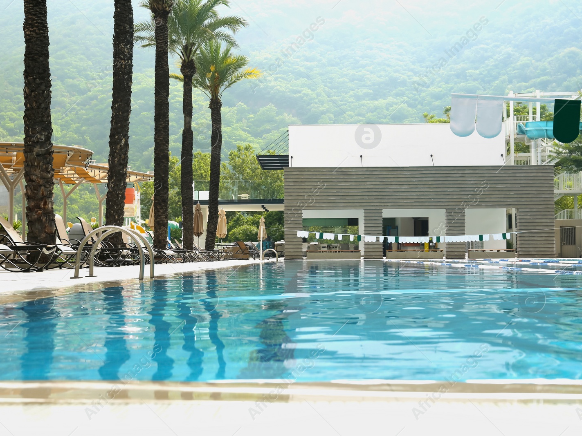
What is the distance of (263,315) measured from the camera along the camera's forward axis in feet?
15.0

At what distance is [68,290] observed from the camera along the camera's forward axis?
254 inches

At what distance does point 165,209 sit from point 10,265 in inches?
261

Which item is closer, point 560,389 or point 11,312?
point 560,389

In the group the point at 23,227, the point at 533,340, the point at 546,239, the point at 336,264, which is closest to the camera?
the point at 533,340

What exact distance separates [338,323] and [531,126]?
3595cm

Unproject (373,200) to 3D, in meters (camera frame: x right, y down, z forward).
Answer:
(4.32, -0.94, 29.19)

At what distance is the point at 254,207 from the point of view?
37263 mm

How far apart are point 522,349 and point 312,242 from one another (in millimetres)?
35525

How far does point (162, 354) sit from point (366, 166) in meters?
27.9

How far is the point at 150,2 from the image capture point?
17872 millimetres

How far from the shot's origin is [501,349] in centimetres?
300

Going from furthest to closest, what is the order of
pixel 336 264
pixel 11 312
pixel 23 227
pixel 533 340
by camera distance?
pixel 336 264 > pixel 23 227 > pixel 11 312 > pixel 533 340

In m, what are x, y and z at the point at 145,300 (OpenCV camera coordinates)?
(-1.51, 0.86, 5.76)

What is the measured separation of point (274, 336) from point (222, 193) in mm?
32929

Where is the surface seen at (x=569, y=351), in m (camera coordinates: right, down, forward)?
(1.47, 0.71, 2.95)

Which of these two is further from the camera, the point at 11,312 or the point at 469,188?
the point at 469,188

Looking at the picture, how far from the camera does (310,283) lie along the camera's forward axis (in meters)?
8.97

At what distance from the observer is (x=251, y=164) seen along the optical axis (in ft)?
238

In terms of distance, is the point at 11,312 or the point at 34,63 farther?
the point at 34,63

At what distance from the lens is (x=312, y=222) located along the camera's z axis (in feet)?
116

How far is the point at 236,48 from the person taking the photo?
1004 inches

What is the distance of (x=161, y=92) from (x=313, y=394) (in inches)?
654
